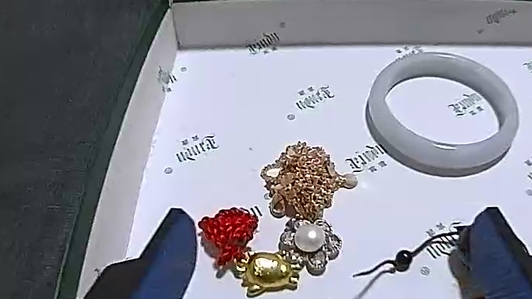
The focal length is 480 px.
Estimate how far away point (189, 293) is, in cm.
15.0
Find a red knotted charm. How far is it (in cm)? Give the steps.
Location: (233, 226)
Edge pixels: (208, 244), (258, 222)
Span in pixels = sqrt((258 - 208)**2 + (244 - 222)**2) = 55 px
True span ~ 2.0 cm
Distance from the camera = focal length * true span / span in pixels = 480 * 2.0 / 55 = 17.5 cm
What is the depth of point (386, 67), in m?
0.22
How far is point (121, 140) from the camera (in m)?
0.17
